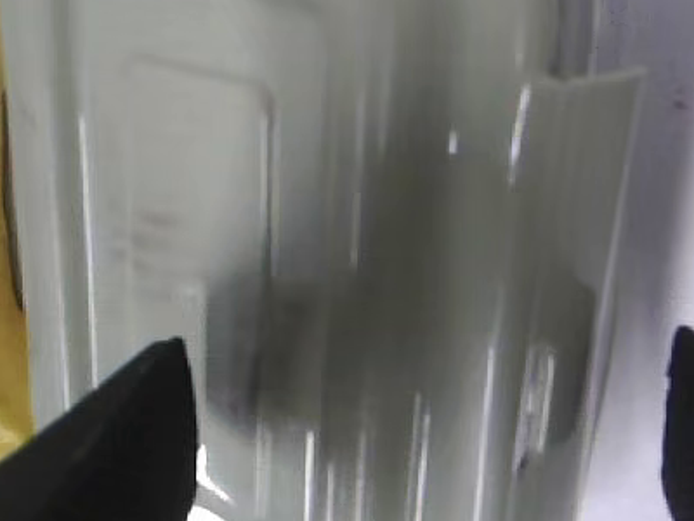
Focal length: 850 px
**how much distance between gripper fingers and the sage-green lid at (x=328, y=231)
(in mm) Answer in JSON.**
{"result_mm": 29}

